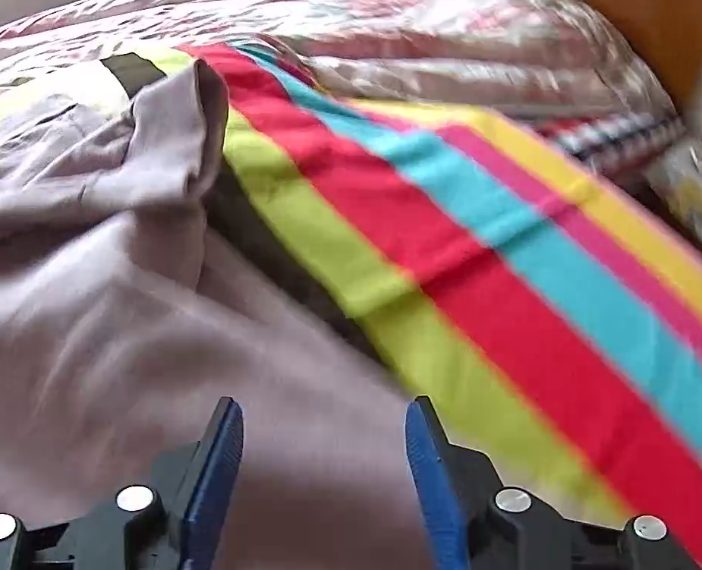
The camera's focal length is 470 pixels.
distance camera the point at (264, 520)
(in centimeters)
15.3 cm
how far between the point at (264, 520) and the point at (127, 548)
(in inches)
4.1 in
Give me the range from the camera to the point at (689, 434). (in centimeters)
21.3 cm
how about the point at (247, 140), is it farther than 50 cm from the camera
No
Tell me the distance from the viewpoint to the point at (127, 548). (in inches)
2.3 in
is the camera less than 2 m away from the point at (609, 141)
Yes
